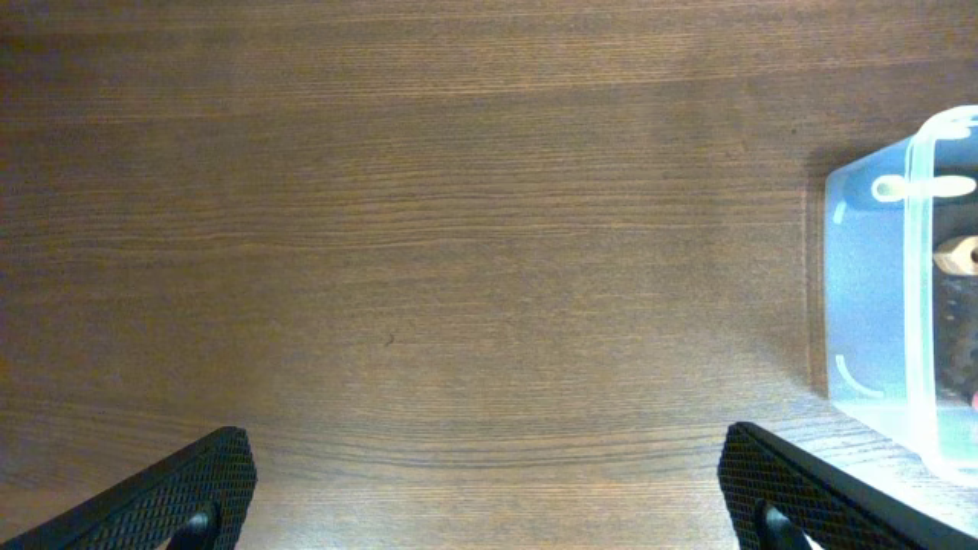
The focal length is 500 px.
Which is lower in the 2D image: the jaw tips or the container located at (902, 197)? the jaw tips
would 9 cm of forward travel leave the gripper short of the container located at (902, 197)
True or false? true
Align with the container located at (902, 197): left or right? right
